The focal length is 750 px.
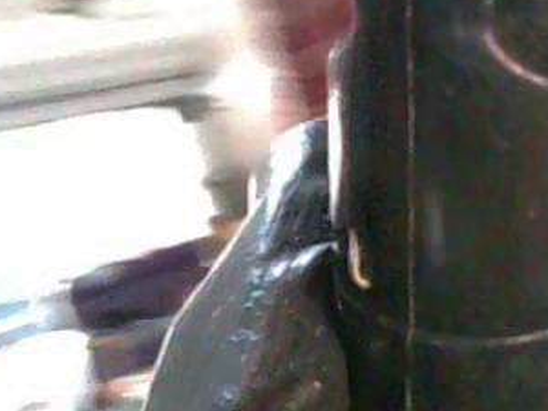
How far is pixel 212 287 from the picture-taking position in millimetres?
67

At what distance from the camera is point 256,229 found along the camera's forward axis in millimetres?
70

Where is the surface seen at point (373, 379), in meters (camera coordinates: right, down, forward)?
(0.009, 0.015, 0.065)

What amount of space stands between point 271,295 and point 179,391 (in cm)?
1.0

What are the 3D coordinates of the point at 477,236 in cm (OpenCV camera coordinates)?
(1.5, 0.2, 5.6)

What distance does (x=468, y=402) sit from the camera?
6.1cm

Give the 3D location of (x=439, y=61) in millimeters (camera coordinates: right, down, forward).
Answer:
(12, -11, 54)

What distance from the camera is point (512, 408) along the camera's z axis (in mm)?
61

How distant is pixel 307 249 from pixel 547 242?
0.068 feet

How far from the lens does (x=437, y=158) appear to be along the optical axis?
0.056 metres

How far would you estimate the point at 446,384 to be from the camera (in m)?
0.061

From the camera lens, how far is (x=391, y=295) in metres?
0.061

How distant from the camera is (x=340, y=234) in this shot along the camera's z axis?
0.064 metres

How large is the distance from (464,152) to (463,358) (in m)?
0.017

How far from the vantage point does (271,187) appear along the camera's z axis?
75 mm
